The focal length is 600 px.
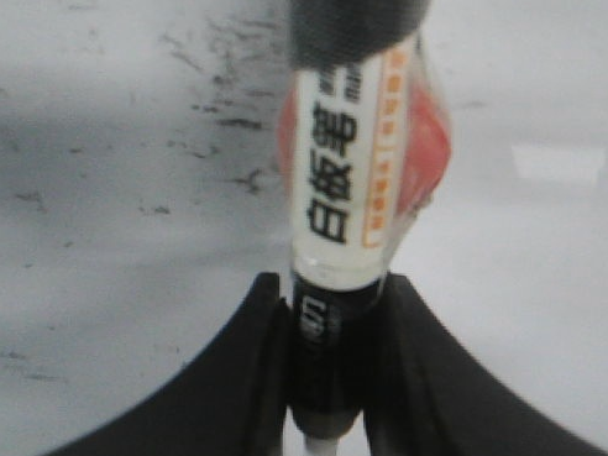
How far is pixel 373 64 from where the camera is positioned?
78 mm

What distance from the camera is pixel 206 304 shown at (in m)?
0.169

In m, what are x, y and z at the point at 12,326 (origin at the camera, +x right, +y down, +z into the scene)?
(-0.081, 0.027, 0.178)

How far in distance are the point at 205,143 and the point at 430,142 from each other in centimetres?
5.4

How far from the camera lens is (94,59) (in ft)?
0.381

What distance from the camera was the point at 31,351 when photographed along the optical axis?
0.187 meters

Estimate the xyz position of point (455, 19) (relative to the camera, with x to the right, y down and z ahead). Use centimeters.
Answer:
(2.8, -3.8, 10.7)

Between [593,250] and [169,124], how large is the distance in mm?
106

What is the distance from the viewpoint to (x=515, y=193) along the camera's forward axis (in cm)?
13.7

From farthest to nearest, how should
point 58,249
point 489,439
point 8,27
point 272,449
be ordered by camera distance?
point 58,249 → point 8,27 → point 272,449 → point 489,439

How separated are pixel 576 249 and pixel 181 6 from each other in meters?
0.109

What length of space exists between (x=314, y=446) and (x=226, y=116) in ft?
0.222

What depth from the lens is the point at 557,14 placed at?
0.347ft

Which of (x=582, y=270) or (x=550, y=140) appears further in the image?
(x=582, y=270)

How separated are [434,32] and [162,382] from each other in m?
0.140

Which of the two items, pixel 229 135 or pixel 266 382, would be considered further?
pixel 229 135

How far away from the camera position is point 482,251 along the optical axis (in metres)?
0.151

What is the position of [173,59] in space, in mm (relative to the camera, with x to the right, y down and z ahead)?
(-25, -32, 115)

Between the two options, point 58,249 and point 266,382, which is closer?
point 266,382

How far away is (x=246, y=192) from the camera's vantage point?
5.47 inches

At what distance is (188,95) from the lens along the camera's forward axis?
4.76 inches

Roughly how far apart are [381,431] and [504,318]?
0.083 metres

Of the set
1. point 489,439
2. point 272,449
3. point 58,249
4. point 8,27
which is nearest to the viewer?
point 489,439
